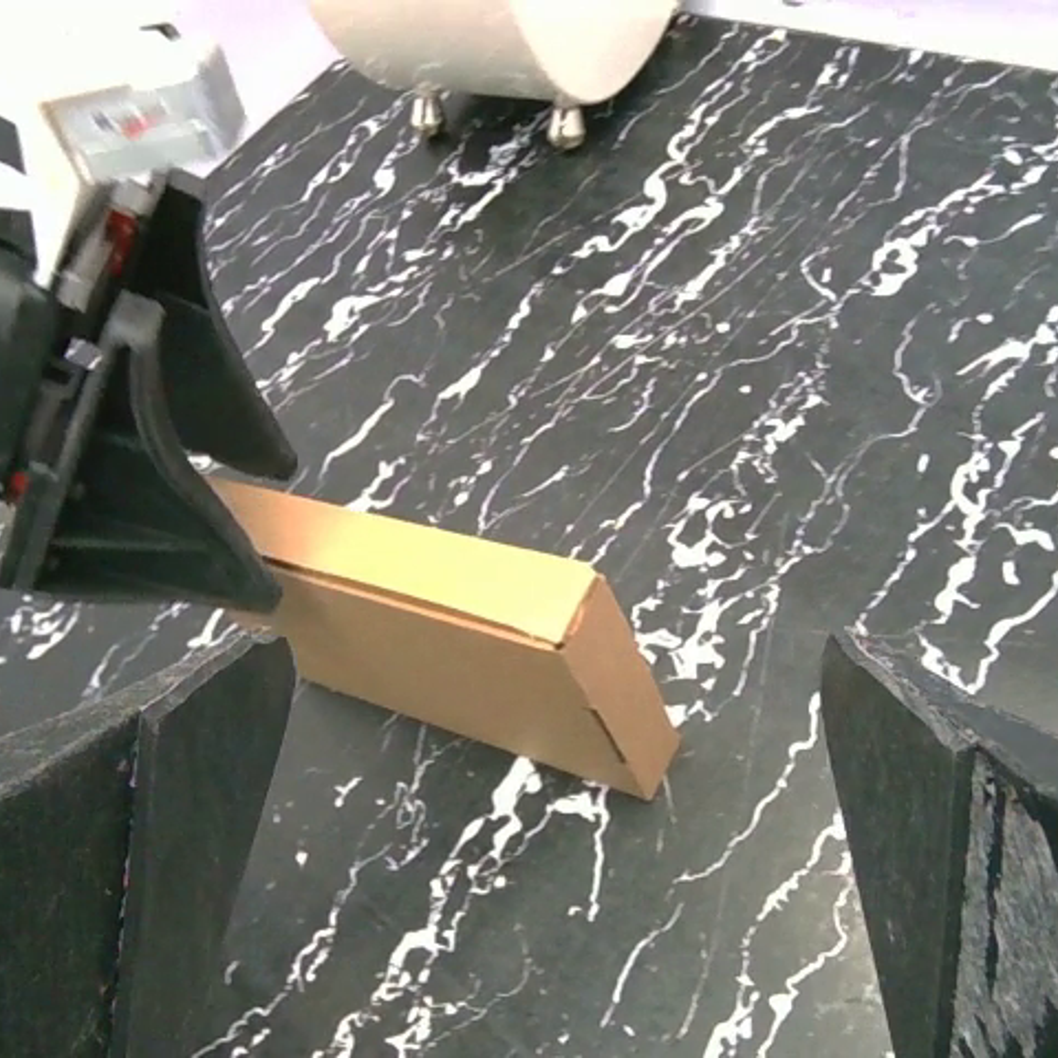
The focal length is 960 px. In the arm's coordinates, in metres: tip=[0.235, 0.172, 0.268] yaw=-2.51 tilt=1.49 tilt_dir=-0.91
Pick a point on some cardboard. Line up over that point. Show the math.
Cardboard: pixel (450, 627)
Going straight down, the gripper lands at: (778, 969)
Error right in the picture ≈ -0.082 m
Error up in the picture ≈ 0.090 m
Picture right, in the arm's axes = (cos(yaw), sin(yaw)) = (cos(-2.51), sin(-2.51)) = (-0.807, -0.590)
Picture up, in the arm's axes = (-sin(yaw), cos(yaw)) = (0.590, -0.807)
Move = error right × picture right + error up × picture up = -0.082 × (-0.807, -0.590) + 0.090 × (0.590, -0.807) = (0.119, -0.024) m
Target = tip + move = (0.235, 0.172) + (0.119, -0.024) = (0.354, 0.148) m
Distance to move = √(0.119² + (-0.024)²) = 0.121 m
Lined up before moving (within 0.02 m)? 0.121 ≥ 0.02, so no
